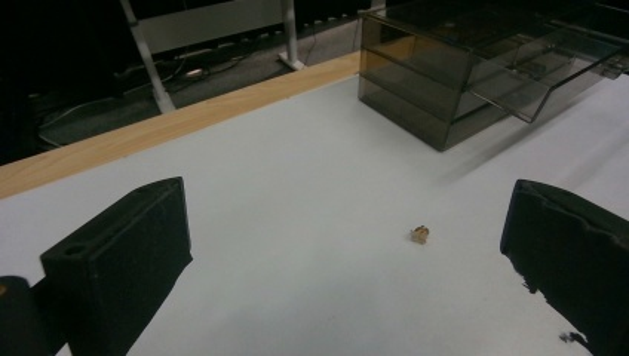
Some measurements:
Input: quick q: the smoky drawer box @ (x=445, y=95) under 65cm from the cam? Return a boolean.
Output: true
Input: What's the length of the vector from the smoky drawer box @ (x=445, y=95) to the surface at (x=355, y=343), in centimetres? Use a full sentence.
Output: From the smoky drawer box @ (x=445, y=95) to the surface at (x=355, y=343) it is 22.3cm.
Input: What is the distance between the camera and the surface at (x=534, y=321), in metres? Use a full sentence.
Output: The range from the camera to the surface at (x=534, y=321) is 0.208m.
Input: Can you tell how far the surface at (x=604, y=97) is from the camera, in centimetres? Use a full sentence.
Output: Along the camera's viewing axis, the surface at (x=604, y=97) is 39.8cm out.
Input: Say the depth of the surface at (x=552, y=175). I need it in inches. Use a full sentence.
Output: The camera is separated from the surface at (x=552, y=175) by 11.9in.
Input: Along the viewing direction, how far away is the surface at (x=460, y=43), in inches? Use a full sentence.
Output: From where the picture was taken, the surface at (x=460, y=43) is about 10.5in away.
